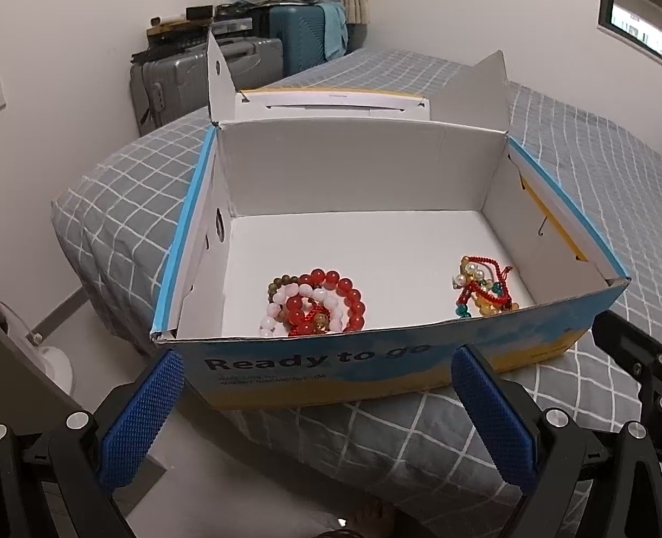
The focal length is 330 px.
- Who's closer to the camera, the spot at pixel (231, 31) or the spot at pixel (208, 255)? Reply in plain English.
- It looks like the spot at pixel (208, 255) is nearer.
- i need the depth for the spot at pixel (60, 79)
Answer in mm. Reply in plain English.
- 550 mm or so.
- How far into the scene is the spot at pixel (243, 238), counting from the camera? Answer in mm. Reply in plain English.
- The spot at pixel (243, 238) sits about 352 mm away.
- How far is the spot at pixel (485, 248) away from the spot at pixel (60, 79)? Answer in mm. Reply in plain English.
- It comes to 1025 mm.
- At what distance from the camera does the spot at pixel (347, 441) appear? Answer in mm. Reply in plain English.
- 254 mm from the camera.
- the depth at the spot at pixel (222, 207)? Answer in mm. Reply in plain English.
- The depth is 328 mm.
